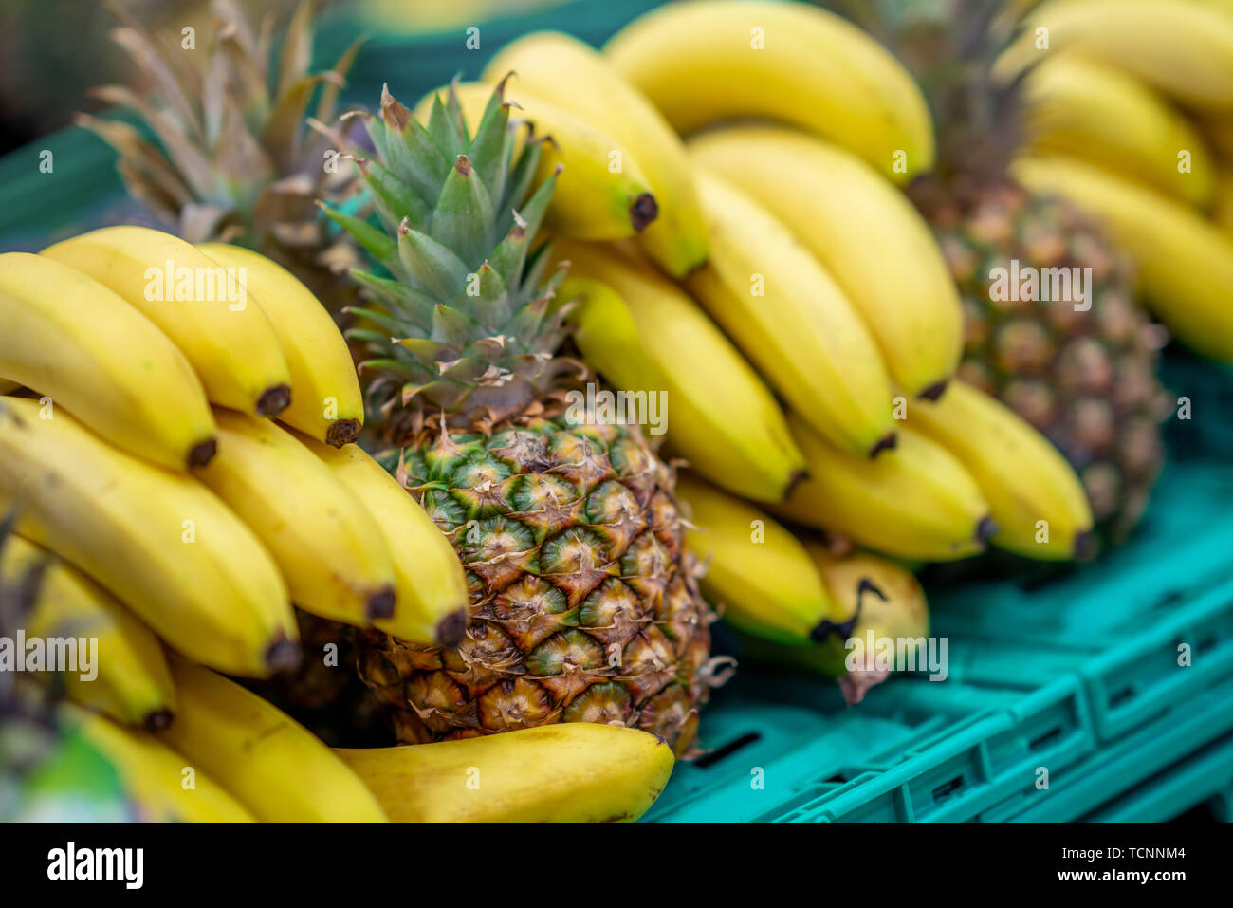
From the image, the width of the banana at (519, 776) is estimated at 0.03 m.
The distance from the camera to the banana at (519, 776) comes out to 0.52 m.
